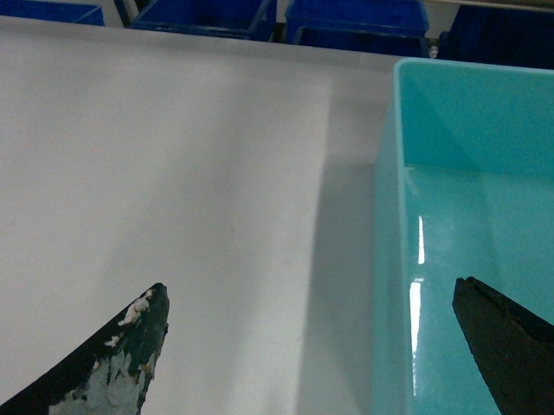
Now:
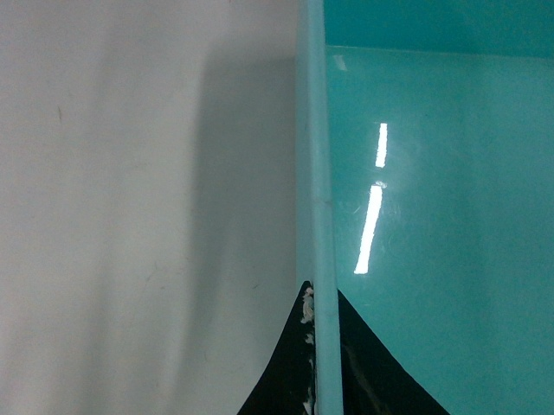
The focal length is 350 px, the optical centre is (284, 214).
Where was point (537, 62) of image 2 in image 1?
[531, 177]
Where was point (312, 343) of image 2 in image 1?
on the gripper
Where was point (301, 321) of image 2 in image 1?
on the gripper
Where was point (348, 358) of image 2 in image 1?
on the gripper
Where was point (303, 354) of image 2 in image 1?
on the gripper
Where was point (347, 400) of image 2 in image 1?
on the gripper
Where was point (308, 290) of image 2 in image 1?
on the gripper
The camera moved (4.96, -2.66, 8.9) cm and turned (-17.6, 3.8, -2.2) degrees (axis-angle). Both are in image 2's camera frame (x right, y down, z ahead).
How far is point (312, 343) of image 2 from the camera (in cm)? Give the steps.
In image 1: it moves with the camera, so can't triangulate
Estimated depth ≈ 7.0 cm
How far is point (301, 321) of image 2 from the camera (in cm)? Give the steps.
In image 1: it moves with the camera, so can't triangulate
Estimated depth ≈ 7.5 cm
